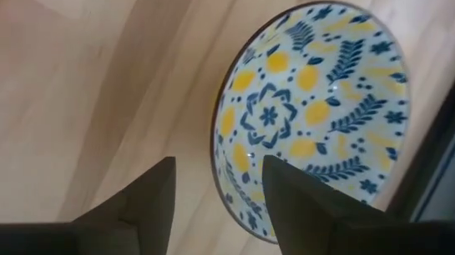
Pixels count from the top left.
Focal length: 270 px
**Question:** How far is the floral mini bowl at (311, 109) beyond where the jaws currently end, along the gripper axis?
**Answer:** Projected onto the approach axis, the distance from the fingertips to the floral mini bowl comes to 2.8 in.

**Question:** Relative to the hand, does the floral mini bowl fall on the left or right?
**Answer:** To center on the floral mini bowl, the arm must translate right.

